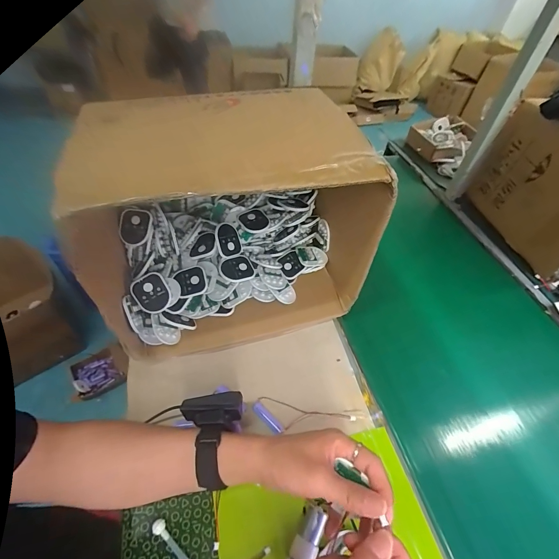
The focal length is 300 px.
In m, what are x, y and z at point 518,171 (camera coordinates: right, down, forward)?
(0.501, -0.227, 0.638)

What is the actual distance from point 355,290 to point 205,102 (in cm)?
34.5

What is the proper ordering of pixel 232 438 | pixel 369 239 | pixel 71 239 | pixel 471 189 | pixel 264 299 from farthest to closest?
pixel 471 189, pixel 264 299, pixel 369 239, pixel 232 438, pixel 71 239

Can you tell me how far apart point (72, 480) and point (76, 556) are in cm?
23.5

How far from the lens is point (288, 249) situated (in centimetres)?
57.7

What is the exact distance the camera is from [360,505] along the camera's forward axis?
265 millimetres

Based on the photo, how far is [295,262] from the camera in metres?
0.564

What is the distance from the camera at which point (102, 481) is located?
331mm

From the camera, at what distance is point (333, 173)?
0.315m

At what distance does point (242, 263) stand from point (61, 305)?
1.037 metres

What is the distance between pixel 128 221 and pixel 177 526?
419mm

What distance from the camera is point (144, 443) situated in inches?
13.46

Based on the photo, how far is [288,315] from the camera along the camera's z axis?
52.2 centimetres

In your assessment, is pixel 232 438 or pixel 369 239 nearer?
pixel 232 438

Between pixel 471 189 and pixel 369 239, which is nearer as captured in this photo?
pixel 369 239

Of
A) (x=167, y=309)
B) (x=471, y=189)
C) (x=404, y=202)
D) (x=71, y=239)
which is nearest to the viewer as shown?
(x=71, y=239)

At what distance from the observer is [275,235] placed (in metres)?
0.569

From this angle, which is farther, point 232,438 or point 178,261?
point 178,261

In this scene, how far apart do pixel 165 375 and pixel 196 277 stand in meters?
0.158

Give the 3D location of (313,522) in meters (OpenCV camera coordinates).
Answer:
(0.037, 0.262, 0.328)

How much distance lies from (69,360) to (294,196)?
3.960 ft

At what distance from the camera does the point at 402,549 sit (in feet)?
0.810

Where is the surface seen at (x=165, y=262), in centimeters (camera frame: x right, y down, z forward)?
(-19.1, -2.9, 50.9)
